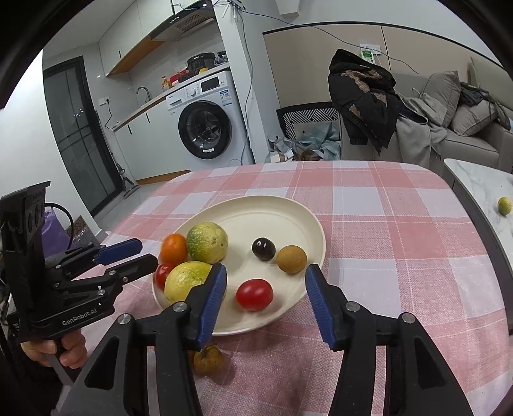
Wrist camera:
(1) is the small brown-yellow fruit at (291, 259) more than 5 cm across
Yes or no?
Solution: no
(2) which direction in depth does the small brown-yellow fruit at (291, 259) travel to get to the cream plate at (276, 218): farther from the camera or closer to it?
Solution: farther
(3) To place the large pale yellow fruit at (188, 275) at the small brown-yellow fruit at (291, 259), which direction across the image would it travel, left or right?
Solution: right
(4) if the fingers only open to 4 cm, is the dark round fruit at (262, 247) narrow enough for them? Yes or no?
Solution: yes
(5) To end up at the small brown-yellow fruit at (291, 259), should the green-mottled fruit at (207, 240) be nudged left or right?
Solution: right
